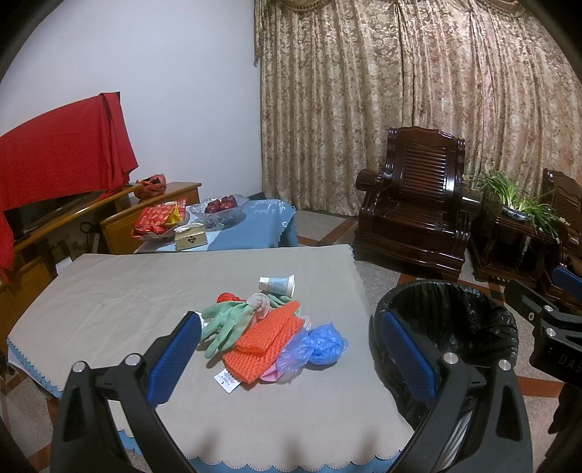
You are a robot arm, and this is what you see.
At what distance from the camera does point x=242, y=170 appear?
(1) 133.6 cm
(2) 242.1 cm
2
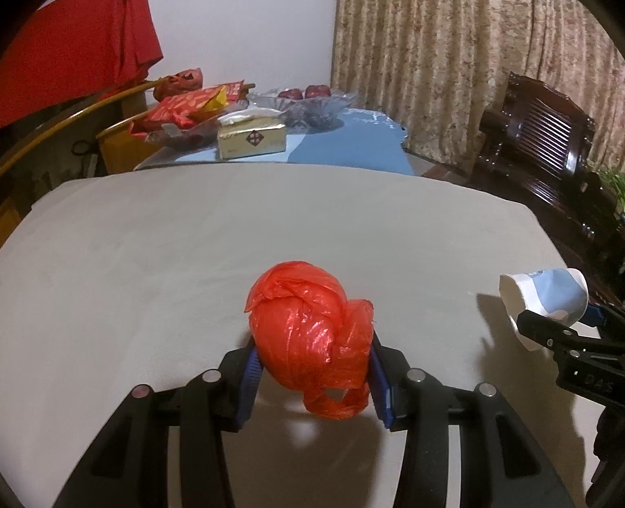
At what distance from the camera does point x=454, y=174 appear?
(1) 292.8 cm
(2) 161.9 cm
2
